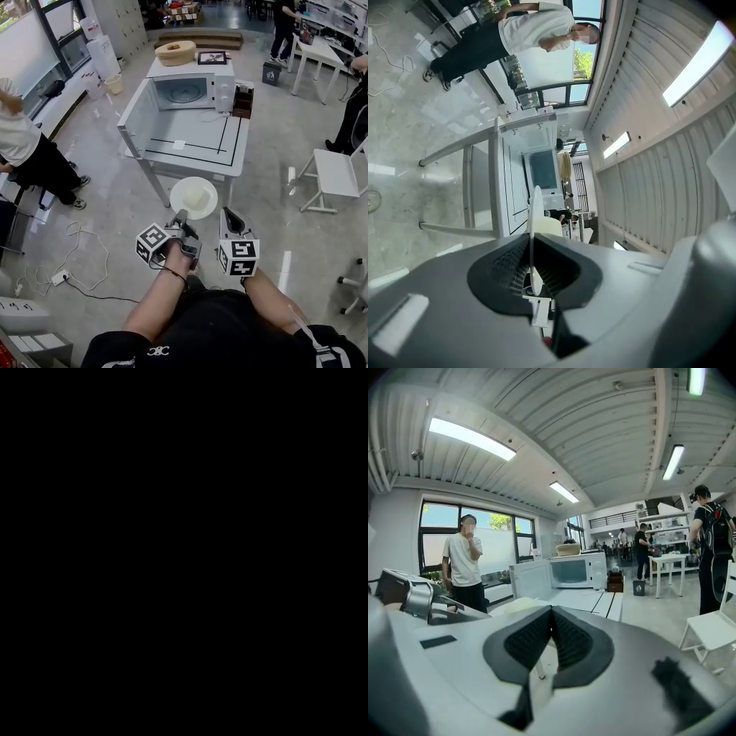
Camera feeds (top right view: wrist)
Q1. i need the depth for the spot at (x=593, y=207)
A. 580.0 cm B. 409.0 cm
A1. B

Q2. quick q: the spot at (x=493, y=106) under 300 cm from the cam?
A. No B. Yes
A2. B

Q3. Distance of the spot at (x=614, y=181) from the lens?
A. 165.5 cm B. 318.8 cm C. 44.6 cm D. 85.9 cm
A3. B

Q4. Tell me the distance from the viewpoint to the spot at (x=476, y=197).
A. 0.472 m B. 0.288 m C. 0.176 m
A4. A

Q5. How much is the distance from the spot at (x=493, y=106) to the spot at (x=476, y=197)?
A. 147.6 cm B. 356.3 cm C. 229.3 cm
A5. C

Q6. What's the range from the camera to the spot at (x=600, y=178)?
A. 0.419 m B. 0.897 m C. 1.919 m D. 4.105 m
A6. D

